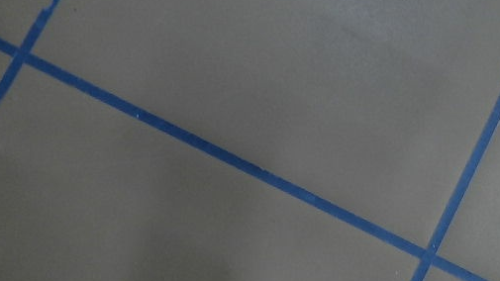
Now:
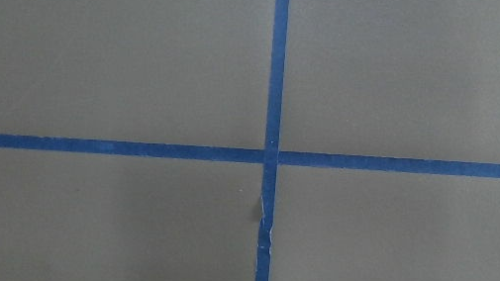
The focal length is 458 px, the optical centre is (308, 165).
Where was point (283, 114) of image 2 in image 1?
[449, 228]
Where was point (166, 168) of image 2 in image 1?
[347, 233]
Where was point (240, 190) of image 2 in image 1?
[395, 272]
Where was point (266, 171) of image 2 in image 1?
[420, 266]
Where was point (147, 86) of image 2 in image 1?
[357, 164]
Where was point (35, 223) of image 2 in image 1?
[230, 233]
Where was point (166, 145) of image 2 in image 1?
[354, 216]
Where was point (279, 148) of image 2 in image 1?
[436, 253]
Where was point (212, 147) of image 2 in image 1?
[387, 231]
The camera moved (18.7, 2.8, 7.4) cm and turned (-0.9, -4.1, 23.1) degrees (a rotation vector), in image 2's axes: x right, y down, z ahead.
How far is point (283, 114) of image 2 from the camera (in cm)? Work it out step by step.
Same point in image 1: (449, 228)
Lens distortion: small
Corrected for the turn = (449, 228) rotated by (0.9, 4.1, -23.1) degrees = (497, 154)
Parallax in x = 497 - 283 = 214 px
Pixels from centre = 497 - 308 = 189 px
Depth = (focal length * move right - pixels from centre * move ahead) / parallax = (458 * 18.7 - 189 * 7.4) / 214 = (8564.6 - 1398.6) / 214 = 7166 / 214 = 33.5 cm
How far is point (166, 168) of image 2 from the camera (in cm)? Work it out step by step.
Same point in image 1: (347, 233)
Lens distortion: small
Corrected for the turn = (347, 233) rotated by (0.9, 4.1, -23.1) degrees = (402, 199)
Parallax in x = 402 - 166 = 236 px
Pixels from centre = 402 - 308 = 94 px
Depth = (focal length * move right - pixels from centre * move ahead) / parallax = (458 * 18.7 - 94 * 7.4) / 236 = (8564.6 - 695.6) / 236 = 7869 / 236 = 33.3 cm
